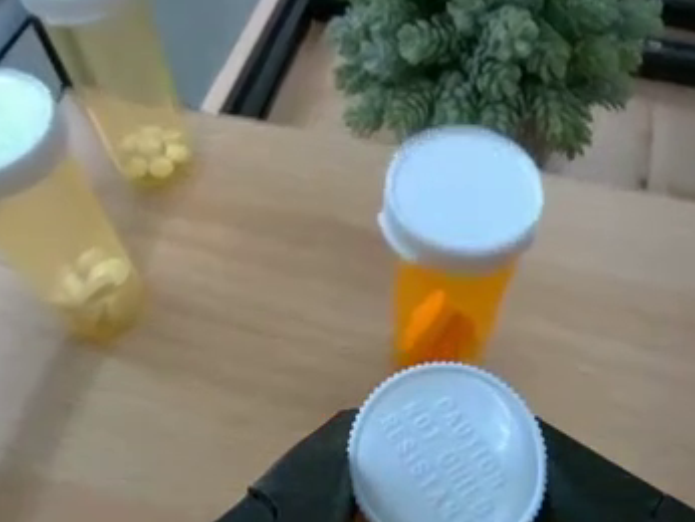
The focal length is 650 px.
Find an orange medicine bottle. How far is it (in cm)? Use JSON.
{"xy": [458, 215], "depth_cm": 10.4}
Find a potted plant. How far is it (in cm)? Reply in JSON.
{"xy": [495, 45], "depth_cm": 25.8}
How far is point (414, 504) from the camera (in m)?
0.083
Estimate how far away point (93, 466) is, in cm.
14.4
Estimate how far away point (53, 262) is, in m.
0.136
